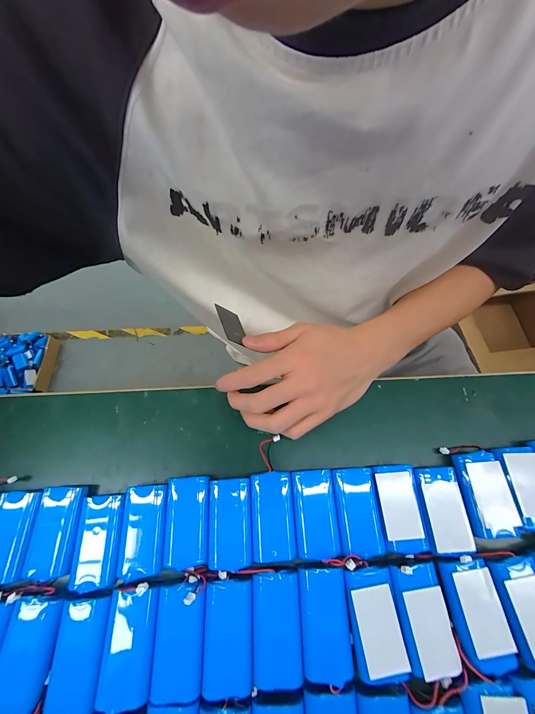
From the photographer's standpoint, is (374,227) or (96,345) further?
(96,345)

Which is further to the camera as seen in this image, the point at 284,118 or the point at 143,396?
the point at 143,396

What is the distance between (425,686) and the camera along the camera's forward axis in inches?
7.76

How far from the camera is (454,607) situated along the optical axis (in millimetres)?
215

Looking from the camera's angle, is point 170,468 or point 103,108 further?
point 170,468

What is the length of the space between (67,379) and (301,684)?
111.5cm

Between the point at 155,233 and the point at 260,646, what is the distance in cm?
34.7

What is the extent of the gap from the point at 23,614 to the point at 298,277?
0.361 meters

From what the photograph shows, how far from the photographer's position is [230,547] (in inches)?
9.26

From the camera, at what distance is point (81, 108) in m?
0.176

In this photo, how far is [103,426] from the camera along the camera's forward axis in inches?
11.43

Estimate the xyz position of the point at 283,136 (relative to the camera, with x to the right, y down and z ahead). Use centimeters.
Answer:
(1.0, -13.4, 17.2)

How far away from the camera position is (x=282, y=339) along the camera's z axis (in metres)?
0.264

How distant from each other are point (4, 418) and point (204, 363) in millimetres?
752

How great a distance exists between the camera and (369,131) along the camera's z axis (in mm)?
165

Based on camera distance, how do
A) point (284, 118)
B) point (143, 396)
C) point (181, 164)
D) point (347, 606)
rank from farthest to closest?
point (143, 396), point (347, 606), point (181, 164), point (284, 118)

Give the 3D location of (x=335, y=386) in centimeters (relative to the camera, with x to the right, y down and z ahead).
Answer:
(6.3, 2.7, 26.3)

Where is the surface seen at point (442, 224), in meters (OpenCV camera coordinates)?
(0.147, -0.112, 0.238)

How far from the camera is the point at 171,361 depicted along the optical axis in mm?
1067

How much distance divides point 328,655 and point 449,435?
0.689 feet

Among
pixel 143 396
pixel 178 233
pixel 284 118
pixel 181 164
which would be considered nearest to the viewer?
pixel 284 118

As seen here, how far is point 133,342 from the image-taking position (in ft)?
3.559

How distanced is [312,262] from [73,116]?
199 mm
